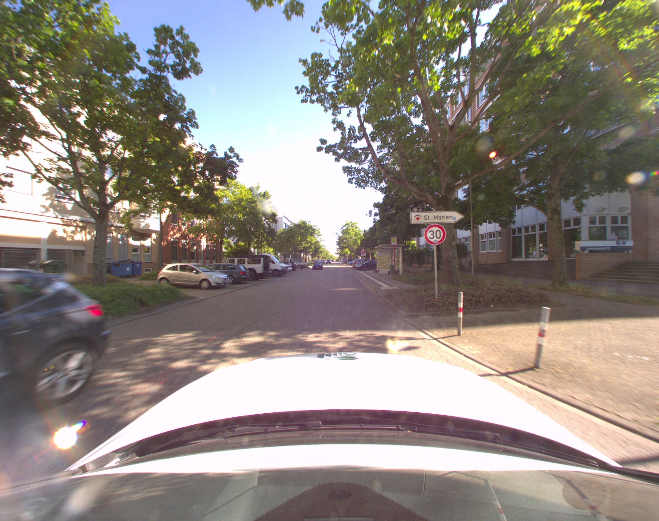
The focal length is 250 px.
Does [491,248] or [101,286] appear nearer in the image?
[101,286]

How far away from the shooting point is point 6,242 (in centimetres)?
1366

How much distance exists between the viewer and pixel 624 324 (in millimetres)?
4870

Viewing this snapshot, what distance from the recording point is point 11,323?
90.8 inches

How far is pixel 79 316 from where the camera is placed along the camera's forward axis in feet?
9.62

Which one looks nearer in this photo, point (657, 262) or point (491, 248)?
point (657, 262)

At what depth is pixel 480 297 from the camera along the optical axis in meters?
6.92

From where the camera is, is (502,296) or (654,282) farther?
(654,282)

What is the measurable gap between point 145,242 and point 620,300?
31127mm

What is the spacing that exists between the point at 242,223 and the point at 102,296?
30.1 m

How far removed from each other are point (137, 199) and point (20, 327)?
8.51 meters

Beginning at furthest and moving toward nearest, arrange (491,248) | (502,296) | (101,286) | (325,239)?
(325,239) > (491,248) > (502,296) > (101,286)

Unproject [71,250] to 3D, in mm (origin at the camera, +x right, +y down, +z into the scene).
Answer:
(-19108, -641, 17953)

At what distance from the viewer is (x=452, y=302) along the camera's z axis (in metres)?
5.00

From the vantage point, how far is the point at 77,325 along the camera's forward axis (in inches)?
113

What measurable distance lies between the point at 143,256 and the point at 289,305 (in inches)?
866

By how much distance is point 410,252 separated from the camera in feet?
134

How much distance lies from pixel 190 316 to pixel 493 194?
15017mm

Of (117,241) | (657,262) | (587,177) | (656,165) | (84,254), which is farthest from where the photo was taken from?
(117,241)

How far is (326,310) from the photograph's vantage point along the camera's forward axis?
760 cm

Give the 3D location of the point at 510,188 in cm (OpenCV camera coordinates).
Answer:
(790, -309, 1102)

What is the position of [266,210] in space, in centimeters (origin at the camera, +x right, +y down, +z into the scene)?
(-967, -690, 3516)

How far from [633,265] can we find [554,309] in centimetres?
1139
